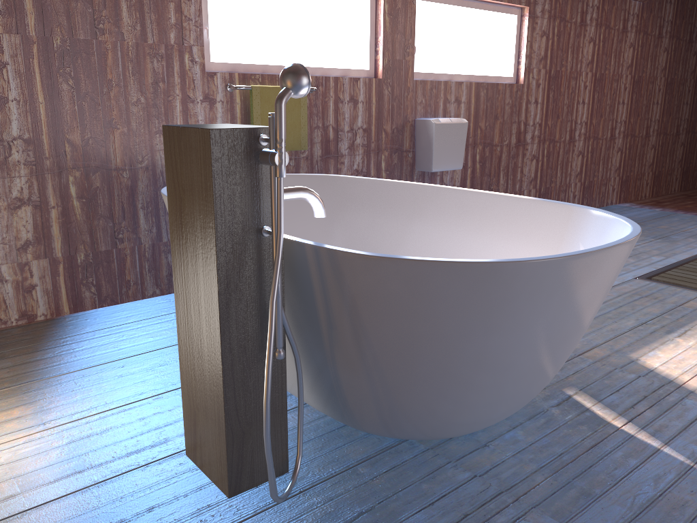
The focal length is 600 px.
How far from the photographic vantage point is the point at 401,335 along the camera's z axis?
1.55 m

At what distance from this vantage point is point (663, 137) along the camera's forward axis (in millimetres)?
6689

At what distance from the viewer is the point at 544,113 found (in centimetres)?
516

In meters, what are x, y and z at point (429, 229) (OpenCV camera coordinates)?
(0.37, -0.15, 2.72)

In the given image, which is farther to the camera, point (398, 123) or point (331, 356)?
point (398, 123)

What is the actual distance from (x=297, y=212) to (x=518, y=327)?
1749 millimetres

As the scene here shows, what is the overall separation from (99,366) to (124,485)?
85 cm

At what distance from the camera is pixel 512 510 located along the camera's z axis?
5.09 feet

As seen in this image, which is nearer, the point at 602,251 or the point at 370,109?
the point at 602,251

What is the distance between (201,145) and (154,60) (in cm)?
187

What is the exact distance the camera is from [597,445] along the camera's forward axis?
1.85 metres

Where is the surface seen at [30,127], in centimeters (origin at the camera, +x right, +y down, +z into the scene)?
(-142, -60, 271)

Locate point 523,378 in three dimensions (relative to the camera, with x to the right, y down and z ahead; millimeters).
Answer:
(495, 333, 1711)

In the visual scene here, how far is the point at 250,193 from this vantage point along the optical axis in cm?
145

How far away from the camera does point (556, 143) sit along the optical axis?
536cm

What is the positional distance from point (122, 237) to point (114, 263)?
0.14m

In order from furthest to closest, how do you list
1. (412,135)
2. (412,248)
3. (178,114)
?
(412,135) → (178,114) → (412,248)

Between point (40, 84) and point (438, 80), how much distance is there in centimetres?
269

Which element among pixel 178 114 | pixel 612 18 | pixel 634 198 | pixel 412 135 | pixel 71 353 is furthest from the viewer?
pixel 634 198

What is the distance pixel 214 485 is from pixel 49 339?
141 cm

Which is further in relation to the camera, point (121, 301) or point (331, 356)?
point (121, 301)

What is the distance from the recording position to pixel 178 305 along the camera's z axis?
165 cm

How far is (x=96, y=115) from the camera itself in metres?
2.88
